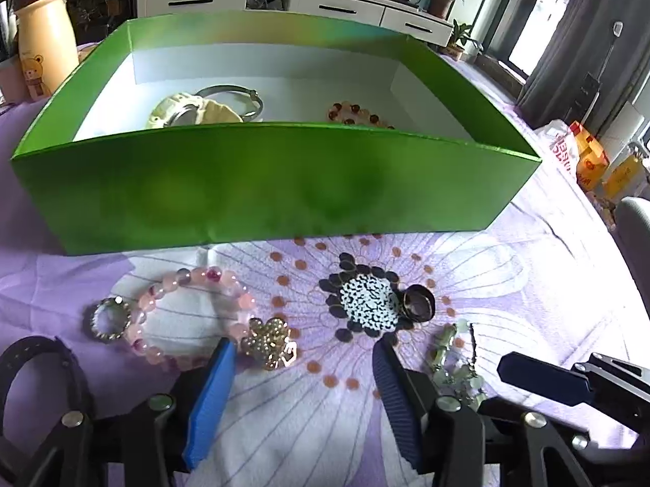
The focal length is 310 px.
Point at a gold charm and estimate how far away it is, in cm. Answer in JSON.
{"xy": [270, 344], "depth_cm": 12.8}
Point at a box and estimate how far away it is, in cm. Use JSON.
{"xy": [109, 184], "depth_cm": 10.6}
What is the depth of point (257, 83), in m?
0.26
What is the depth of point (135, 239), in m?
0.14
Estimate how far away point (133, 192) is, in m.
0.11
